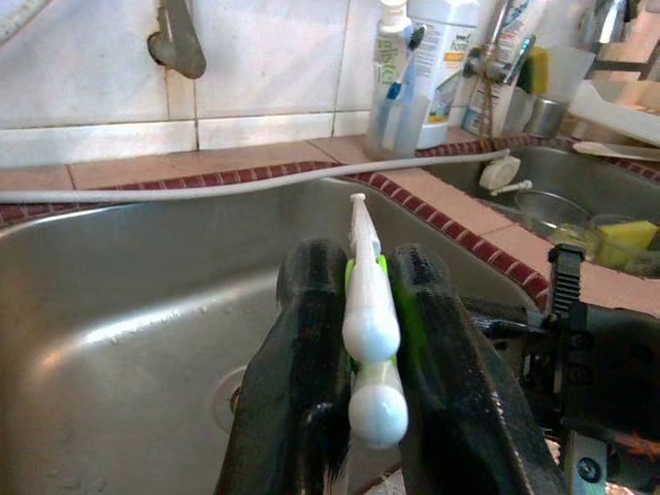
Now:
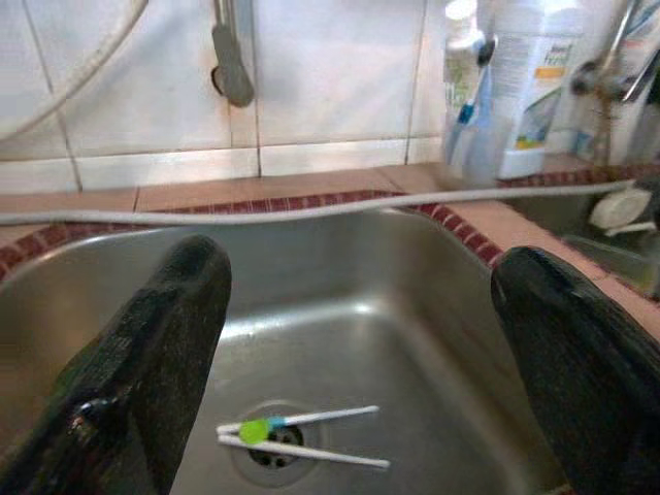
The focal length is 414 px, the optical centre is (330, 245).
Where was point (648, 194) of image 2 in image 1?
[518, 160]
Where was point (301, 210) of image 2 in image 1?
[252, 182]
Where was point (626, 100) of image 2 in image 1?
[504, 83]
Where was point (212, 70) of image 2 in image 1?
[149, 37]
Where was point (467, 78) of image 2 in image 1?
[395, 59]
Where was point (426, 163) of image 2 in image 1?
[351, 136]
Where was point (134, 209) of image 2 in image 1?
[75, 188]
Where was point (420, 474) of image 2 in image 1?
hidden
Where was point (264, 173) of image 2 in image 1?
[202, 147]
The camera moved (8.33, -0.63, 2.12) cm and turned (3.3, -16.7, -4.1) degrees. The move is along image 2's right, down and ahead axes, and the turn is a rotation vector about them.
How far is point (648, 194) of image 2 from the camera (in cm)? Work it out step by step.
In image 1: (518, 160)
Lens distortion: small
Corrected for the turn = (518, 160) rotated by (-3.3, 16.7, 4.1) degrees = (695, 191)
Parallax in x = 695 - 648 = 47 px
Pixels from centre = 695 - 330 = 365 px
Depth = (focal length · move right - pixels from centre · move ahead) / parallax = (414 · 8.33 - 365 · 2.12) / 47 = (3448.62 - 773.8) / 47 = 2674.82 / 47 = 56.9 cm
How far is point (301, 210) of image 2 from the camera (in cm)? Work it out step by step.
In image 1: (252, 182)
Lens distortion: small
Corrected for the turn = (252, 182) rotated by (-3.3, 16.7, 4.1) degrees = (378, 206)
Parallax in x = 378 - 301 = 77 px
Pixels from centre = 378 - 330 = 48 px
Depth = (focal length · move right - pixels from centre · move ahead) / parallax = (414 · 8.33 - 48 · 2.12) / 77 = (3448.62 - 101.76) / 77 = 3346.86 / 77 = 43.5 cm
